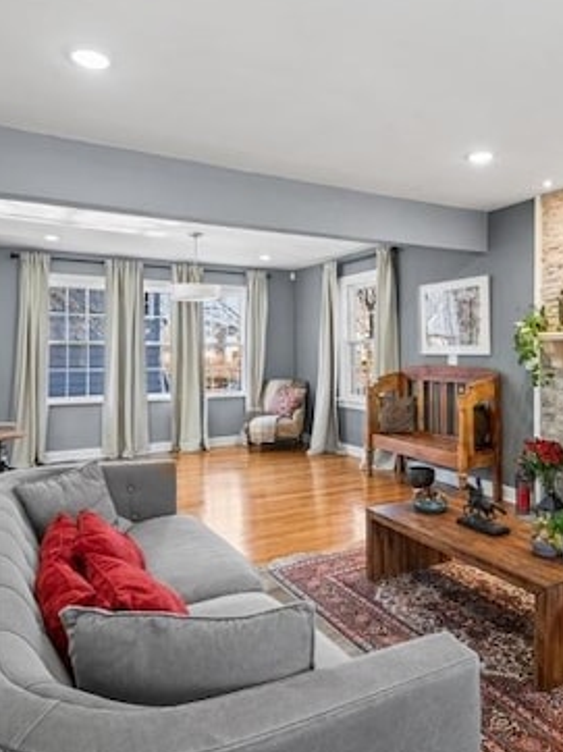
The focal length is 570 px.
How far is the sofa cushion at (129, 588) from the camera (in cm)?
151.8
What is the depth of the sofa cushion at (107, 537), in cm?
187.8
